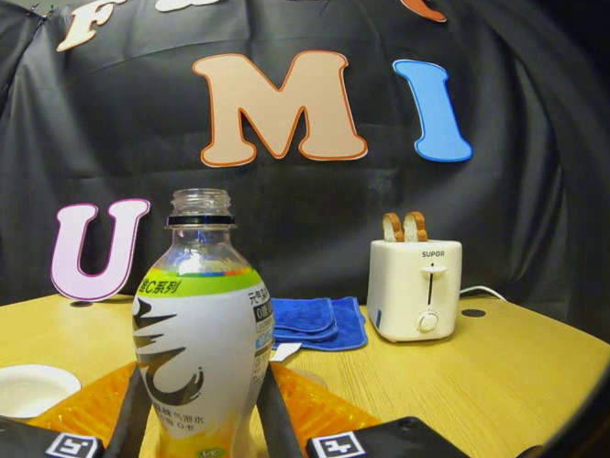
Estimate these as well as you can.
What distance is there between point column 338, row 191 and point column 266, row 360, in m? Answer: roughly 0.56 meters
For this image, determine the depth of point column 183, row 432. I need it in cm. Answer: Somewhere near 9 centimeters.
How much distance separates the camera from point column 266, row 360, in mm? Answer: About 114 millimeters.
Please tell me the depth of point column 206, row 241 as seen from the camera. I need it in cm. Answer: Approximately 12 centimeters.
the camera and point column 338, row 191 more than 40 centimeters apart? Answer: Yep
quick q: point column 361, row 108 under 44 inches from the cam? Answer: Yep
